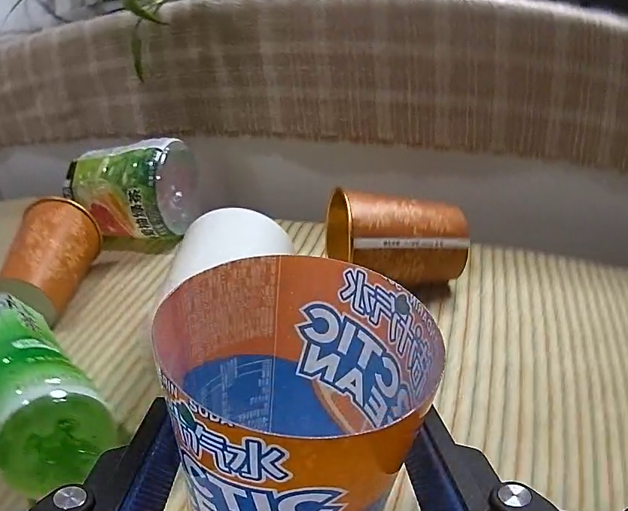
<question>Is it the point at (589,298) or the point at (182,212) that's farther from the camera?</question>
<answer>the point at (182,212)</answer>
<question>How far apart are the point at (589,298) and the point at (129,103) in real space, point to point, in centimeters?</question>
<answer>approximately 44.1 cm</answer>
<question>Of the point at (486,122) and the point at (59,14), which lies nearer to the camera?</question>
<answer>the point at (486,122)</answer>
